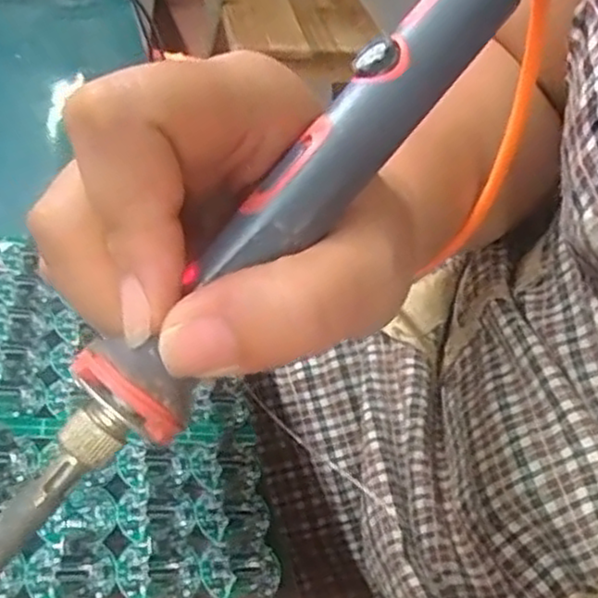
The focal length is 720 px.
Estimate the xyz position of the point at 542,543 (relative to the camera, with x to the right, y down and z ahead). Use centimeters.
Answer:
(9.7, 9.8, 28.0)

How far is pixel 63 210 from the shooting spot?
0.155 meters

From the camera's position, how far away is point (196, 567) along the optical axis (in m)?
0.190

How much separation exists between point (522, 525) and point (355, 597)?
15.5cm

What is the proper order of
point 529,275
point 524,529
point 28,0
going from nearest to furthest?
1. point 524,529
2. point 529,275
3. point 28,0

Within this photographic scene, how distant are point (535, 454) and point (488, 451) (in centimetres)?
2.4

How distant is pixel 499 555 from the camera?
0.286m

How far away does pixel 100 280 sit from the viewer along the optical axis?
157mm

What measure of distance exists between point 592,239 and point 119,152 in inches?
5.89

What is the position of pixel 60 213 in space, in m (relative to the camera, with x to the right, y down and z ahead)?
(-0.051, -0.018, 0.154)

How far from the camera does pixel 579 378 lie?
0.279m

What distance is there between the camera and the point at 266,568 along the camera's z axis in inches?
7.68

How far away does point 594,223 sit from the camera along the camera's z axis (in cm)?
22.1

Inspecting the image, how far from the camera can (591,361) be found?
278mm

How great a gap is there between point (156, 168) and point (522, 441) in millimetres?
209

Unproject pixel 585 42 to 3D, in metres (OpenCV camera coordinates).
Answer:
(0.094, -0.084, 0.238)

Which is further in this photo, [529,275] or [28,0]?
[28,0]

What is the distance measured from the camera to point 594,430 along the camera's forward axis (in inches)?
10.73

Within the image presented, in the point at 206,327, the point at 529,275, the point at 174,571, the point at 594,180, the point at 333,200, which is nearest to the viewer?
the point at 206,327

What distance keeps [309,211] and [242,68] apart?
34 millimetres

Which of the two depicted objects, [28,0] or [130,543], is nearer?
[130,543]

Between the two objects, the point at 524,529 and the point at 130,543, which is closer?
the point at 130,543

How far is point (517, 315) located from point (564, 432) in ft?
0.198
